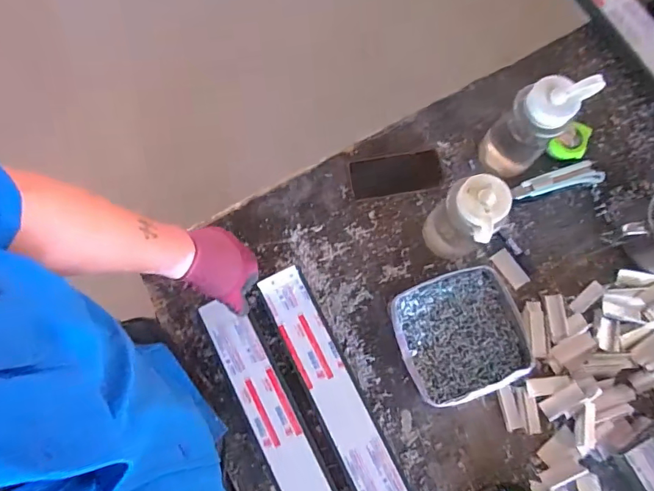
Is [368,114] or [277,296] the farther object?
[368,114]

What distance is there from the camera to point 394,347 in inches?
29.32

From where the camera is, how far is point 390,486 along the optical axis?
66.5 centimetres

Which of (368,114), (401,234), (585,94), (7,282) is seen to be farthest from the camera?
(368,114)

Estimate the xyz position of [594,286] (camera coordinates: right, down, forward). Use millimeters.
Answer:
(446, 69, 761)

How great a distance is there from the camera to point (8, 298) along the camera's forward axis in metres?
0.301

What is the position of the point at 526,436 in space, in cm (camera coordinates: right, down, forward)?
(31.0, 29.6, 70.7)

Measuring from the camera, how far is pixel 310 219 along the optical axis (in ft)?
2.608

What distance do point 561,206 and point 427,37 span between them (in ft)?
2.538

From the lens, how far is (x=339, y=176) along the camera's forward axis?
2.662 ft

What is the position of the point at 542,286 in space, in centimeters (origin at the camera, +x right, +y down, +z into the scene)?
(36.0, 6.8, 76.3)

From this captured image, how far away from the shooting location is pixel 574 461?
690mm

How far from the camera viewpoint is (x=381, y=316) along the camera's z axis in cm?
75.8

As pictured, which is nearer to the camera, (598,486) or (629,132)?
(598,486)

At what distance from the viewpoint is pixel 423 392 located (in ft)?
2.306

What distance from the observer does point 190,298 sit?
76.9cm

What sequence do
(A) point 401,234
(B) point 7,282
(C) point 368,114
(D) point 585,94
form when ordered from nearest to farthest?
(B) point 7,282, (D) point 585,94, (A) point 401,234, (C) point 368,114

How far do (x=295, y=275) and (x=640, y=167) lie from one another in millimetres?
655

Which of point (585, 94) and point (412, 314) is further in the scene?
point (412, 314)

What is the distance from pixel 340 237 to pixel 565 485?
510 millimetres

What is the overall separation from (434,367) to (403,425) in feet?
0.339

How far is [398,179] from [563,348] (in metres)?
0.385

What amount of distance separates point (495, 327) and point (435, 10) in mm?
969
